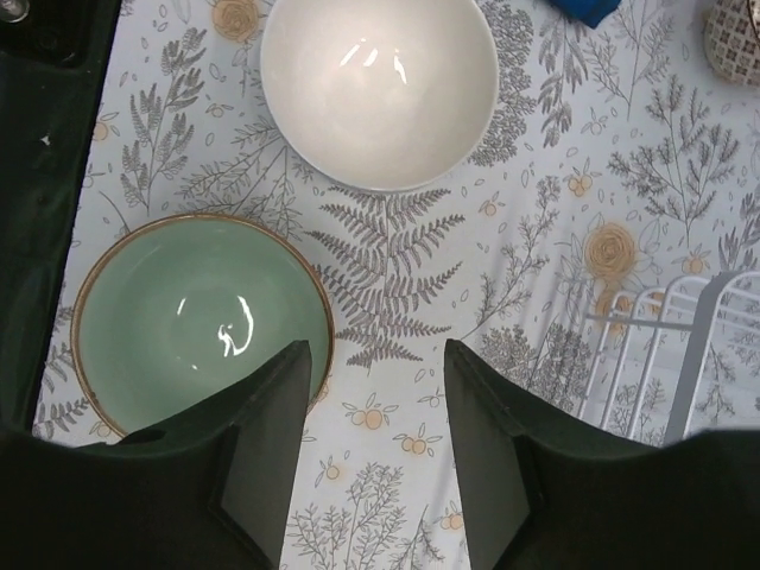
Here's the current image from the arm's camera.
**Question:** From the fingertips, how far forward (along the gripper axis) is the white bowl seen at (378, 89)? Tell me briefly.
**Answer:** Roughly 19.4 centimetres ahead of the tips.

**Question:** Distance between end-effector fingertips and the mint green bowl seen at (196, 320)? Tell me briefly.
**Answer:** Close to 15.9 centimetres.

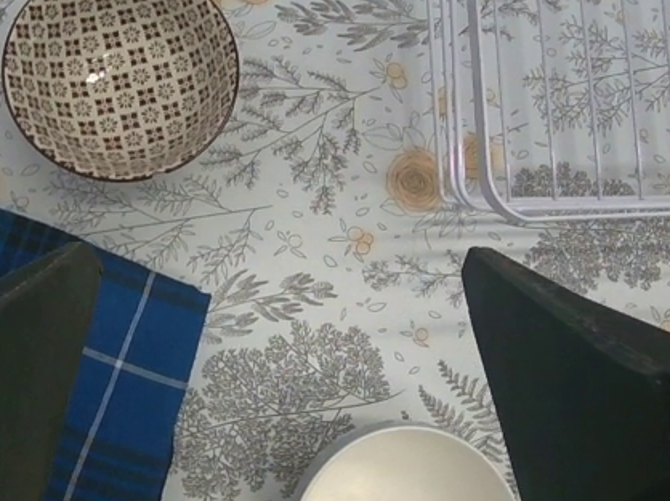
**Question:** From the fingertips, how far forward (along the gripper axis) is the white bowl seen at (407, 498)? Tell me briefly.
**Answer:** Roughly 0.9 centimetres ahead of the tips.

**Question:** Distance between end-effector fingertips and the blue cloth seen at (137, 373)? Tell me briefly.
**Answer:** Close to 20.4 centimetres.

